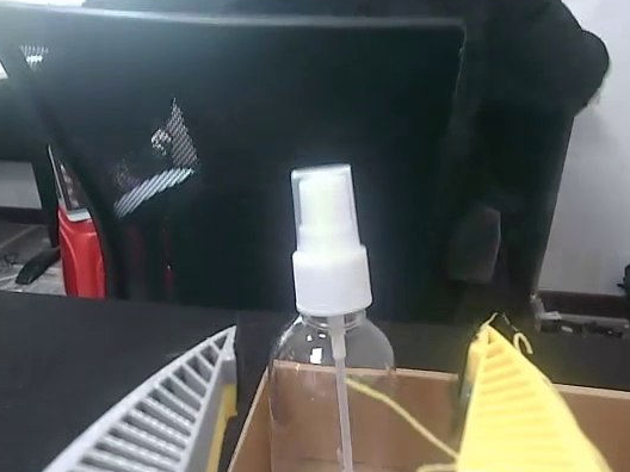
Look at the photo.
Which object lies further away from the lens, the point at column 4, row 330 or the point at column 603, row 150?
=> the point at column 603, row 150
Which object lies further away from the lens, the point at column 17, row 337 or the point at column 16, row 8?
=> the point at column 16, row 8
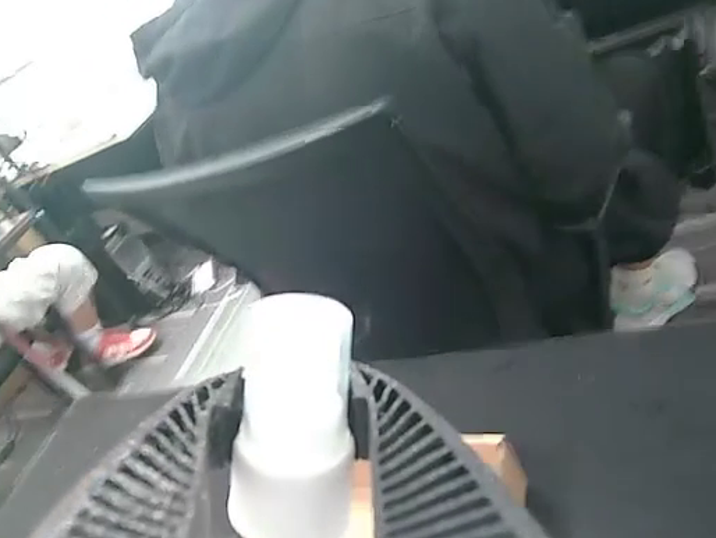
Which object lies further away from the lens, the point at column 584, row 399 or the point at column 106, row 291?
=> the point at column 106, row 291
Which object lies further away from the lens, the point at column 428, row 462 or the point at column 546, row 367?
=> the point at column 546, row 367
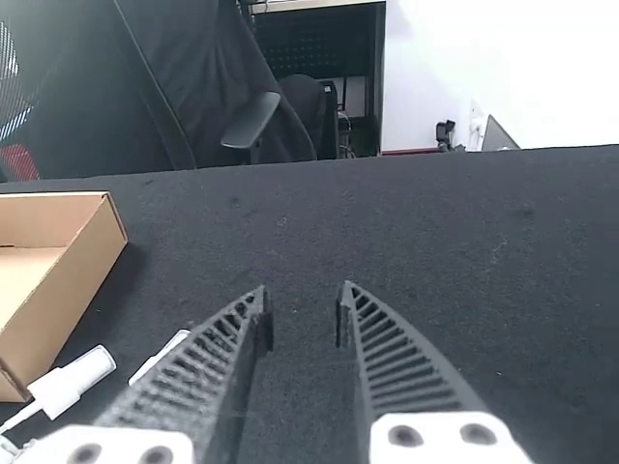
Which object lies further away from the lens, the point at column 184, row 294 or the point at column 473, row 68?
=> the point at column 473, row 68
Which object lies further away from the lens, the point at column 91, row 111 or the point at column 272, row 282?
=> the point at column 91, row 111
